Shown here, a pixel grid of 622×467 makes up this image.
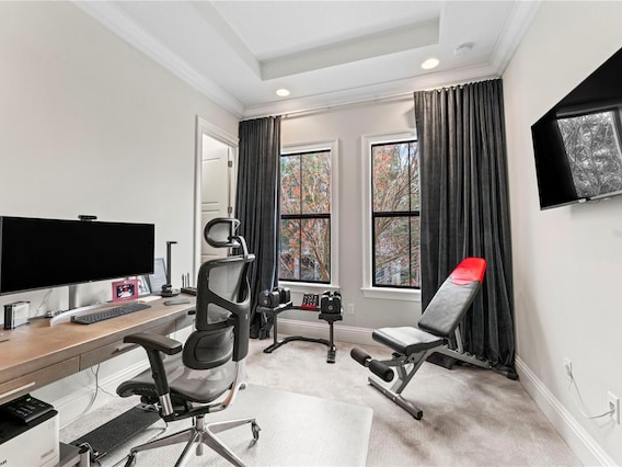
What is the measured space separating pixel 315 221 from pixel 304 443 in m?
2.36

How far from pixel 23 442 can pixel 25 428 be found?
0.15 ft

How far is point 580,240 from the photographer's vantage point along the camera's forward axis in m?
1.62

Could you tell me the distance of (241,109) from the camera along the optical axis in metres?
3.68

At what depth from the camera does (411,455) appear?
1.60 metres

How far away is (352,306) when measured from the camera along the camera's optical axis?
11.0 feet

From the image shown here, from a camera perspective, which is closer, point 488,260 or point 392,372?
point 392,372

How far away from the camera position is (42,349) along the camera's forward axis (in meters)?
1.18

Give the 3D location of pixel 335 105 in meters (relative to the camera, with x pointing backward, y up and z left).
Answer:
(-3.45, 1.50, -0.28)

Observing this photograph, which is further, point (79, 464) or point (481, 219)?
point (481, 219)

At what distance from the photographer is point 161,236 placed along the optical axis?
2603 millimetres

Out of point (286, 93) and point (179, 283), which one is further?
point (286, 93)

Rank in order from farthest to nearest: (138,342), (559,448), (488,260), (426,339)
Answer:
(488,260)
(426,339)
(559,448)
(138,342)

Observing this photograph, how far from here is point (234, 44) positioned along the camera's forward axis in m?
2.61

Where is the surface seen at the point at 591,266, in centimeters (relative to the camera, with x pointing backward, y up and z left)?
(-153, -17, -142)

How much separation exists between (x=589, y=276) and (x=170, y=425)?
8.33 feet

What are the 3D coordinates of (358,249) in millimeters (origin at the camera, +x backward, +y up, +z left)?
(-3331, -181, -533)

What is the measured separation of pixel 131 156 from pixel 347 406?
2.51 metres

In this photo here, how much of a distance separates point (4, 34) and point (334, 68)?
2.37 m

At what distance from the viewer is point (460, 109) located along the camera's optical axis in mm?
2874

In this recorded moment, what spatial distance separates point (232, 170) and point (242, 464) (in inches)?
122

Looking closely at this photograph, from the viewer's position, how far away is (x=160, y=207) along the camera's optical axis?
259 cm

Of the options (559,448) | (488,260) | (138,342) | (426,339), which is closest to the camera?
(138,342)
